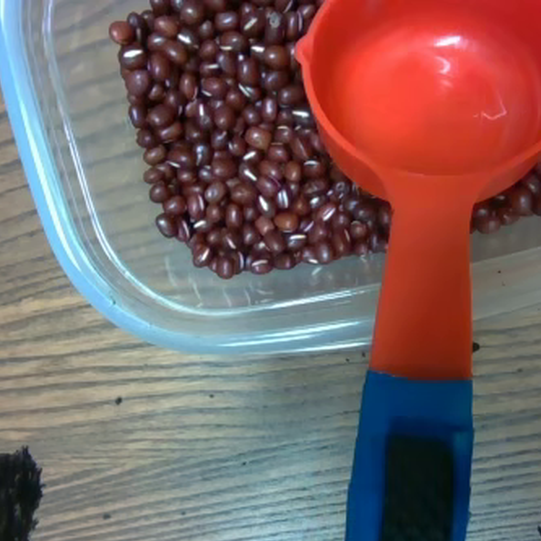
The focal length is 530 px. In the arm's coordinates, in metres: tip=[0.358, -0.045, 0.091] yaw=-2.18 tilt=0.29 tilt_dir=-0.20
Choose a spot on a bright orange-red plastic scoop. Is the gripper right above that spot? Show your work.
Bright orange-red plastic scoop: pixel (445, 80)
Spot straight below the gripper: (332, 344)
Error right in the picture: about 0.030 m
Error up in the picture: about 0.082 m
Picture right, in the arm's axes = (cos(yaw), sin(yaw)) = (cos(-2.18), sin(-2.18)) = (-0.572, -0.820)
Picture up, in the arm's axes = (-sin(yaw), cos(yaw)) = (0.820, -0.572)
Move = error right * picture right + error up * picture up = 0.030 * (-0.572, -0.820) + 0.082 * (0.820, -0.572) = (0.050, -0.072) m
Target = tip + move = (0.358, -0.045) + (0.050, -0.072) = (0.408, -0.117) m
Length of the move = sqrt(0.050^2 + (-0.072)^2) = 0.088 m
Lined up (within 0.02 m)? 0.088 >= 0.02, so no
